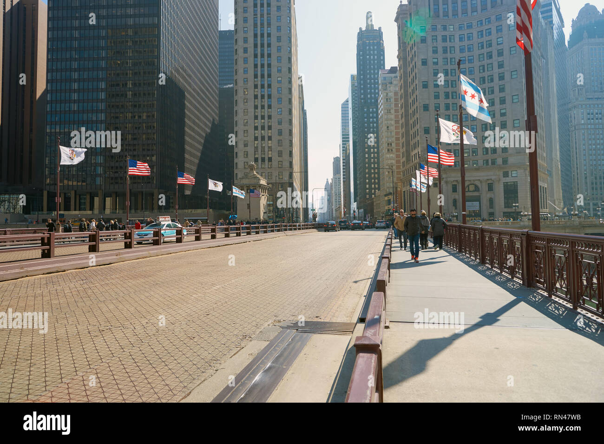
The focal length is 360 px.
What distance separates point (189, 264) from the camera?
14.4 m

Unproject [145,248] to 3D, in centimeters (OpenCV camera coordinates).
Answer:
(-784, 131, 1800)

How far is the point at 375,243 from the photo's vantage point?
27.8m

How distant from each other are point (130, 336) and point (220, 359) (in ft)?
5.62

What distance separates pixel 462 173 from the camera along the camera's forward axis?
20.5 meters

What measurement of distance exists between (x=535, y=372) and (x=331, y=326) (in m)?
2.89

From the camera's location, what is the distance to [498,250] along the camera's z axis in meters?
10.9

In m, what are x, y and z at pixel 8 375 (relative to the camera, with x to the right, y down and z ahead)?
(-3.16, 1.65, 3.88)

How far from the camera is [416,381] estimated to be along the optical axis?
359 centimetres

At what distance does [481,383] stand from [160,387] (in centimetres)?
315

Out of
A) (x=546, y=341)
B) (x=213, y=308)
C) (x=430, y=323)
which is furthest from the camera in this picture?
(x=213, y=308)

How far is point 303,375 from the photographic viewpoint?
392 centimetres

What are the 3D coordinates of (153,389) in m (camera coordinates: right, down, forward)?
(-1.44, 1.63, 3.50)

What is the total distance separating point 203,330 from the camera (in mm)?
5578

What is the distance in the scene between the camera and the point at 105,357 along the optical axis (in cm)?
438

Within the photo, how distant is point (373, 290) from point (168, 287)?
5.17 m

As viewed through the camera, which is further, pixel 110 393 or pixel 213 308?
pixel 213 308

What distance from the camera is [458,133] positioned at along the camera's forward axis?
833 inches

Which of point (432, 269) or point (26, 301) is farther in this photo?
point (432, 269)

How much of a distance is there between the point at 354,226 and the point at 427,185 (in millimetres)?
29995

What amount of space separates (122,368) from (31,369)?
103cm
